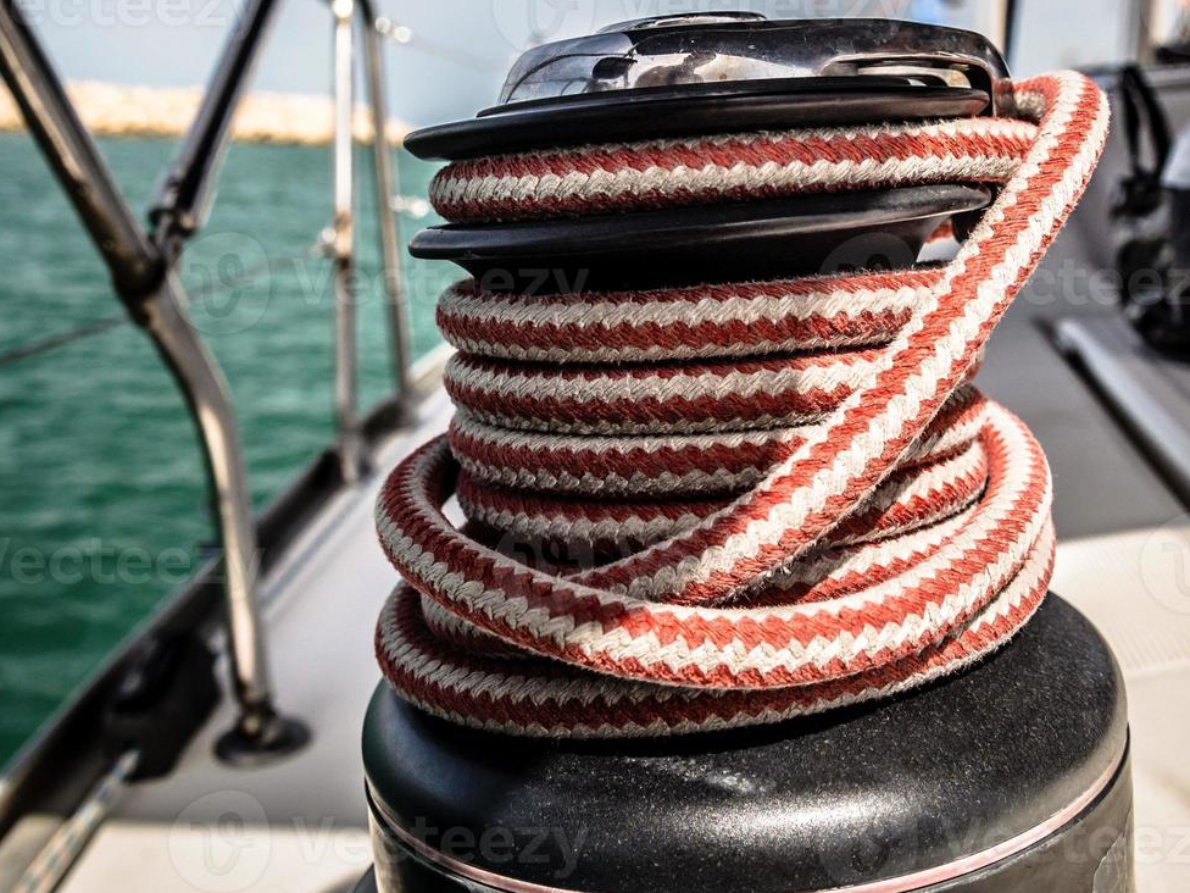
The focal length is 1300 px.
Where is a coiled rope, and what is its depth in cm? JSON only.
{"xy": [732, 450], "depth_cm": 23.3}
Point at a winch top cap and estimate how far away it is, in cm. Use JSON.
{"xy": [749, 55], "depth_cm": 22.7}
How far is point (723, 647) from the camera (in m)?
0.213
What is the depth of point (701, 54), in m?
0.227
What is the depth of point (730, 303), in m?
0.228
